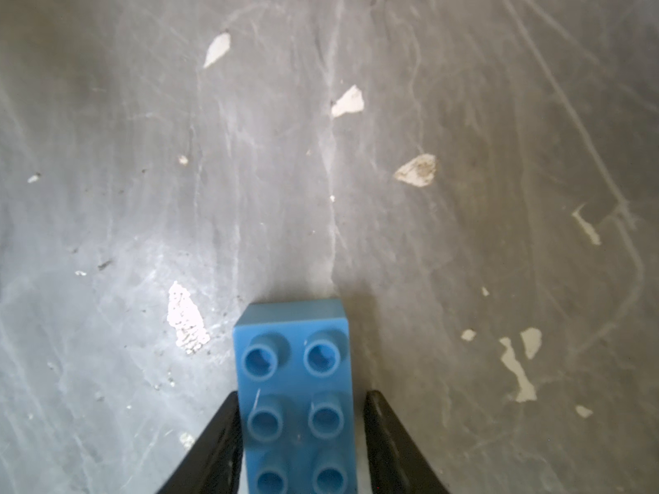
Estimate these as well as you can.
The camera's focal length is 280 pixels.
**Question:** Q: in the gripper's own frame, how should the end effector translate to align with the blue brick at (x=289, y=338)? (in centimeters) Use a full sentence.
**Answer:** To aim the arm at the blue brick at (x=289, y=338), jog it 0.4 centimeters to the left and 3.3 centimeters up.

